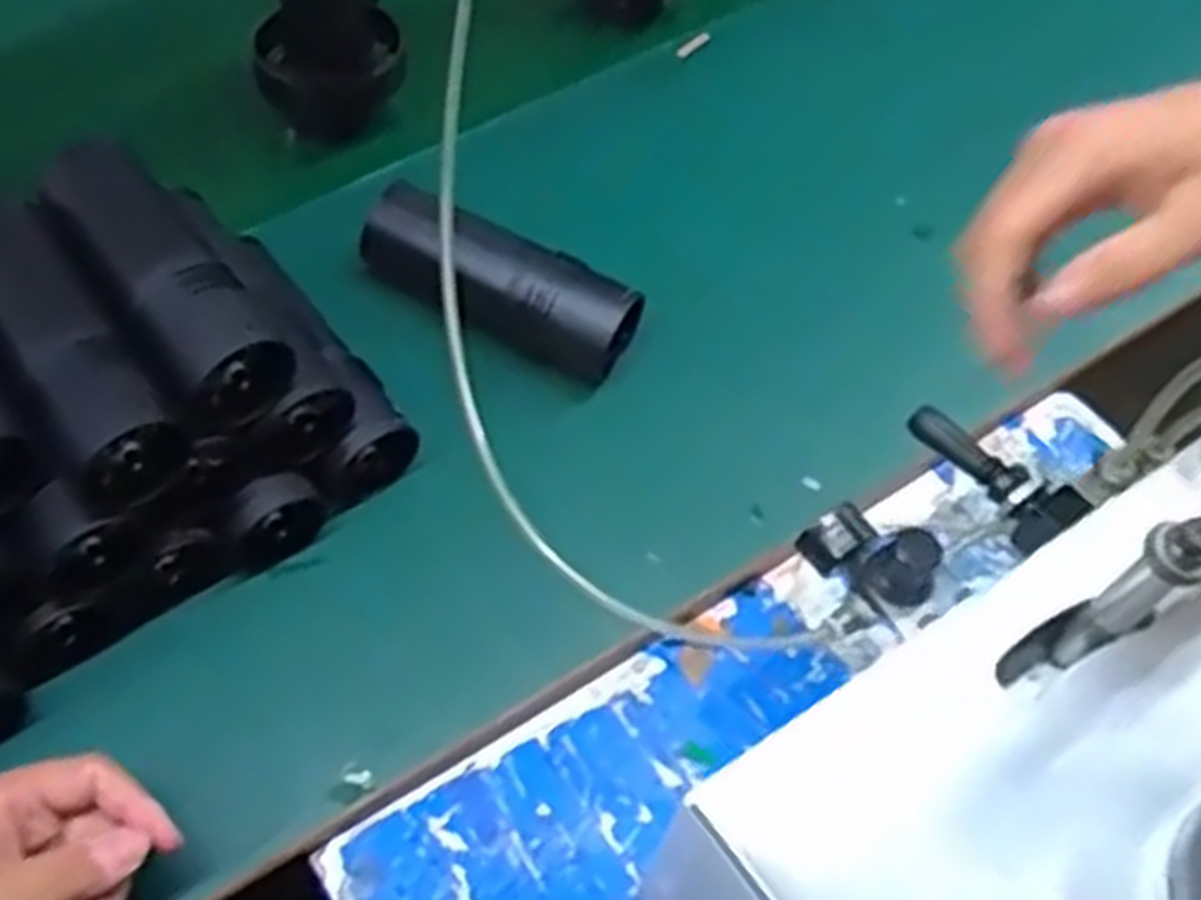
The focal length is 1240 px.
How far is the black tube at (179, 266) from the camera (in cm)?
60.2
